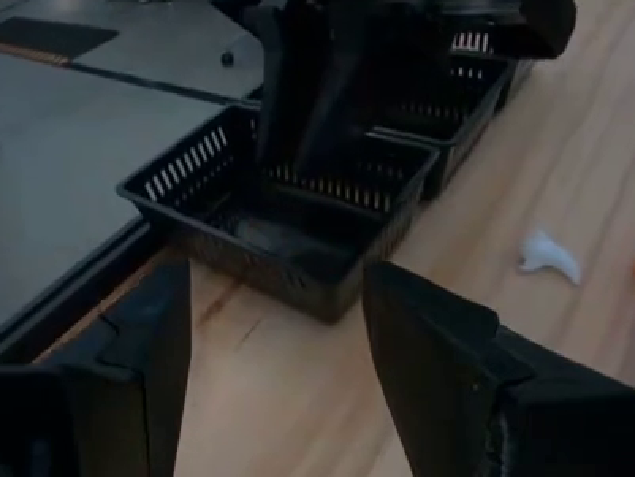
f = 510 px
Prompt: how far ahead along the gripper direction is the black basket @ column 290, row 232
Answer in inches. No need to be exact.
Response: 8

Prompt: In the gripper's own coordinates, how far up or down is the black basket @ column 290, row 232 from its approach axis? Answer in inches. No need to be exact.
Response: down: 3

